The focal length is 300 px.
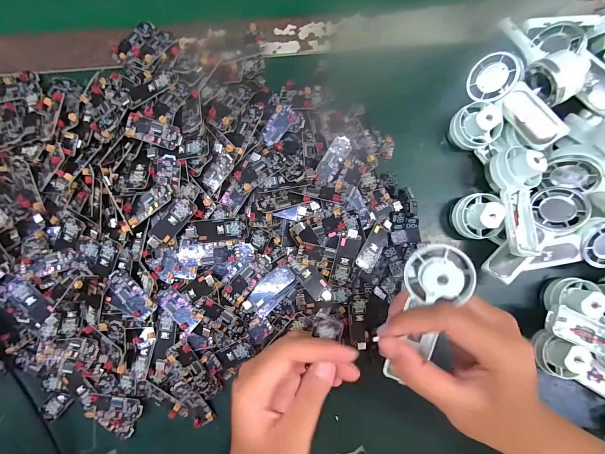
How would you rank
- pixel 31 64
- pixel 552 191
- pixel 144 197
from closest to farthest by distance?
pixel 144 197 → pixel 552 191 → pixel 31 64

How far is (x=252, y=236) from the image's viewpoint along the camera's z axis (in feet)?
0.864

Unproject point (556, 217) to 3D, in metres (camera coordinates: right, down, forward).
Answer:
(0.209, -0.007, 0.262)

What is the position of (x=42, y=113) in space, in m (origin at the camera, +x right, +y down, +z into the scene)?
(-0.238, -0.104, 0.262)

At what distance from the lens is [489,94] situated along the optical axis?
0.933ft

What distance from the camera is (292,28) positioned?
1.012 feet

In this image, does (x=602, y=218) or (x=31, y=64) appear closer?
(x=602, y=218)

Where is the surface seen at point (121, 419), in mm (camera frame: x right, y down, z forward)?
(-166, 176, 253)

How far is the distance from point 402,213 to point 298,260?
106 mm

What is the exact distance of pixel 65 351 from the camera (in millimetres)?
251

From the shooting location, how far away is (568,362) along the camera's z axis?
251 mm

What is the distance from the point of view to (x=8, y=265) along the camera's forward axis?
0.259 m

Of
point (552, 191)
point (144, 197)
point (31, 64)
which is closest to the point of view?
point (144, 197)

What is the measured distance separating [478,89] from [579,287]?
19.4cm

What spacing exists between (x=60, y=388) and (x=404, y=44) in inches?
18.19

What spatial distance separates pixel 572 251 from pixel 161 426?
39.0 centimetres

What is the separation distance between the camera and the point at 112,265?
25.3 cm

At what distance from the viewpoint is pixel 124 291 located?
0.250 metres

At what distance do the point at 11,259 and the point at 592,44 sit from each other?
1.861 ft

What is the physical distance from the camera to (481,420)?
0.589 ft

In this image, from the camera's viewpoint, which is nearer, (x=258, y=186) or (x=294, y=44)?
(x=258, y=186)

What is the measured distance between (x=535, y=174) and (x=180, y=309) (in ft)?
1.059
